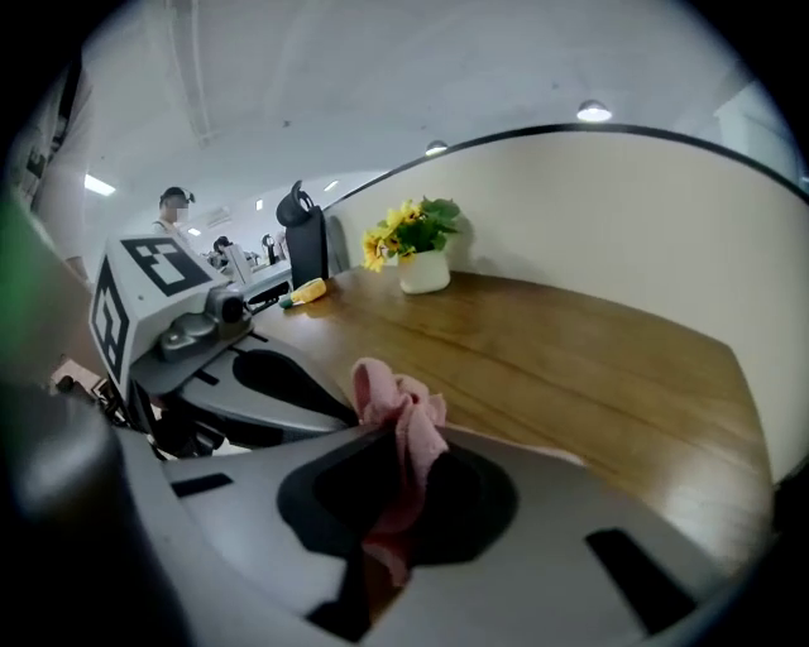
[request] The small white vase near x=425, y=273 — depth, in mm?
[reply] around 348 mm
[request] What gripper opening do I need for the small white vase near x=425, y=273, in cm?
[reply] around 9.9 cm
